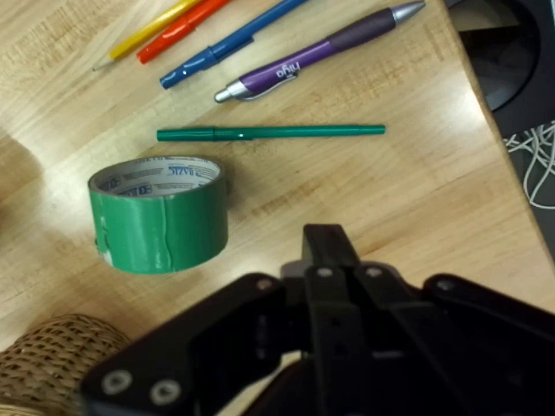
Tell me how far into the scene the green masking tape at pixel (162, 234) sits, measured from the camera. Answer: roughly 0.207 meters
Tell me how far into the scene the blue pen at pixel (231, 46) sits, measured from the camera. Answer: roughly 0.266 meters
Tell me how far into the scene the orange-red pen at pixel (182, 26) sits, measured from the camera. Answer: roughly 0.259 meters
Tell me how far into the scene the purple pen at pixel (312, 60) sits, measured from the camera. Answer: roughly 0.266 meters
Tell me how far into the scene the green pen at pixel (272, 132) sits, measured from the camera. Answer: roughly 0.290 meters
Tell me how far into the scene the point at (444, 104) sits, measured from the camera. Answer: roughly 0.289 meters
